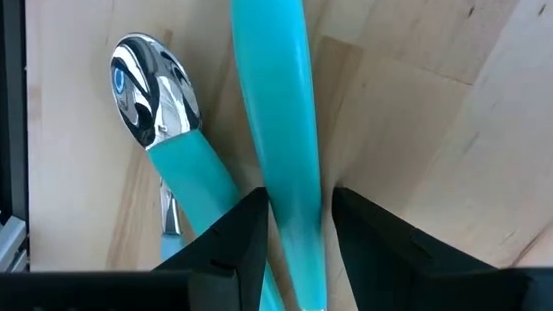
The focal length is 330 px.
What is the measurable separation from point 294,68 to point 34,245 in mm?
142

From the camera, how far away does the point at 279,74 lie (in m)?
0.080

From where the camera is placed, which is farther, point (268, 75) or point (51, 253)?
point (51, 253)

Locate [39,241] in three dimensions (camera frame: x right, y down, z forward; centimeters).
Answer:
(-10.3, 3.7, 14.2)

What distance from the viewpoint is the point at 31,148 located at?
0.125m

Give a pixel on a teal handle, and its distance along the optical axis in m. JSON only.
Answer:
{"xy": [279, 112], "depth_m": 0.083}

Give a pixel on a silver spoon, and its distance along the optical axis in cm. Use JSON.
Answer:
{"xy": [153, 94], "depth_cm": 9.1}

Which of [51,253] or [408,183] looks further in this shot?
[51,253]

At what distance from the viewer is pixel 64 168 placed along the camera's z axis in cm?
12.5

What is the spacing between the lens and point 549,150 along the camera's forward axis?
0.089 m

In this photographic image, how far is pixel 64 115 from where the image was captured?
11.6cm

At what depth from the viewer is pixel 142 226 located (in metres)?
0.127

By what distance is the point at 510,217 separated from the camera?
98mm

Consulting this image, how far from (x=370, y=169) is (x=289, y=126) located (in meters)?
0.033

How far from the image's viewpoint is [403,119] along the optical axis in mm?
94

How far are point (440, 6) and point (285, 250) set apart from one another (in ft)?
0.268

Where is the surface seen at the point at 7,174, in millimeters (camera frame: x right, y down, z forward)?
(-108, 8, 131)

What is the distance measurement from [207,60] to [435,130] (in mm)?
70

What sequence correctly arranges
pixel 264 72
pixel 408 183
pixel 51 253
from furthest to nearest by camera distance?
pixel 51 253 → pixel 408 183 → pixel 264 72
